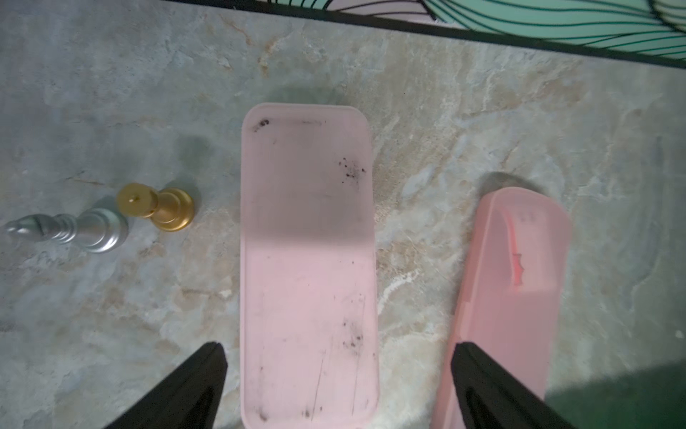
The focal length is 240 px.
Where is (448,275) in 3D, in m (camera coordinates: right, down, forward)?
(0.090, 0.046, 0.199)

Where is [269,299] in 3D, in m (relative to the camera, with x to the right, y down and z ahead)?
(-0.044, 0.049, 0.152)

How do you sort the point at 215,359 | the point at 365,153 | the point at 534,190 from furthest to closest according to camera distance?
the point at 534,190 → the point at 365,153 → the point at 215,359

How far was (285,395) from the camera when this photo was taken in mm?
150

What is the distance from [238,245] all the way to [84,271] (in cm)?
10.5

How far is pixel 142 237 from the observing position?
0.568ft

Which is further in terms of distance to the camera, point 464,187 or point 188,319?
point 464,187

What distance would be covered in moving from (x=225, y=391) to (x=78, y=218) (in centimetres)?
14.3

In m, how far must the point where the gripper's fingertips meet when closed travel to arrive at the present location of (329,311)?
0.063

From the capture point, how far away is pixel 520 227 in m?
0.203

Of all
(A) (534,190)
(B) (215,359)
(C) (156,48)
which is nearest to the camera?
(B) (215,359)

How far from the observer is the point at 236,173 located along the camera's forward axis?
18.6 cm

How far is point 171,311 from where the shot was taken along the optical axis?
0.561 feet

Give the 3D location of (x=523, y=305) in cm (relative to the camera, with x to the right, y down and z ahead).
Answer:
(15.2, 6.9, 19.8)

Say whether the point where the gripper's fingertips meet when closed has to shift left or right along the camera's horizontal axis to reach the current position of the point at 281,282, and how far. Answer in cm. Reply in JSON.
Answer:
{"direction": "left", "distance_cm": 3.8}

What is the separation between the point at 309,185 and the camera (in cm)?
15.7

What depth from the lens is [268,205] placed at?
15.3cm

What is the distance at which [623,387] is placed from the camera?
20.8 cm

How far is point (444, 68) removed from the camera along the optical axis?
222 millimetres

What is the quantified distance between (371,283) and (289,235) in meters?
0.062

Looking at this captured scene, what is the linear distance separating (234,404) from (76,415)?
0.331 ft

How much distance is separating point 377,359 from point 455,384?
2.91 inches

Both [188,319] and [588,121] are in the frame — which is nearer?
[188,319]

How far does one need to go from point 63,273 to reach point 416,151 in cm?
27.6

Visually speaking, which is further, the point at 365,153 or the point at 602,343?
the point at 602,343

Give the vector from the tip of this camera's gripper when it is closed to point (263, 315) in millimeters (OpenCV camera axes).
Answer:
(-48, 8, 56)

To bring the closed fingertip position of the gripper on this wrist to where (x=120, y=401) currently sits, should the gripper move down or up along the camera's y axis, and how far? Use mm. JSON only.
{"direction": "down", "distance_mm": 68}
